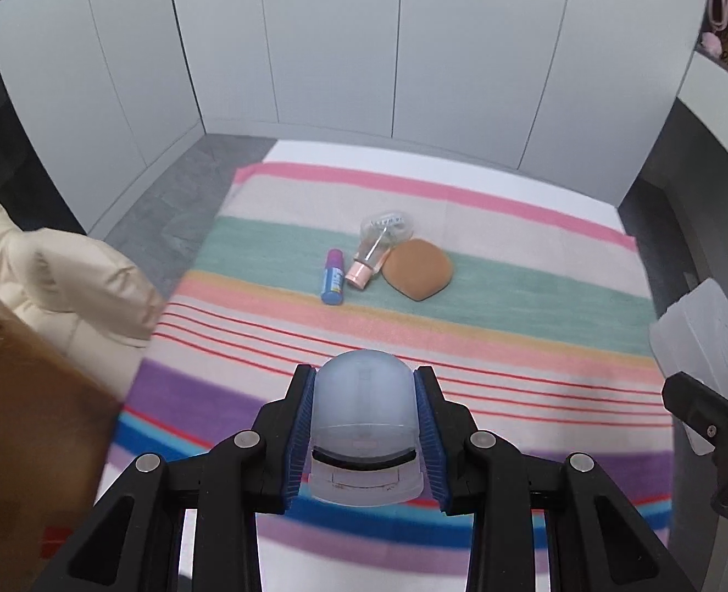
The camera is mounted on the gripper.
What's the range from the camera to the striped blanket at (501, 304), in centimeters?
Approximately 31.0 cm.
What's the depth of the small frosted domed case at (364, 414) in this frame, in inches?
Approximately 3.9 in.
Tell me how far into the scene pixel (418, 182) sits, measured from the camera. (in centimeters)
Approximately 40.8 cm.
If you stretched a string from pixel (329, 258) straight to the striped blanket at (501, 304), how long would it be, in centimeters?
Approximately 17.4 cm.
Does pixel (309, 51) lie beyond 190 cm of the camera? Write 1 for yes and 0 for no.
0
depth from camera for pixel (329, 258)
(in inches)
Approximately 12.7 in.
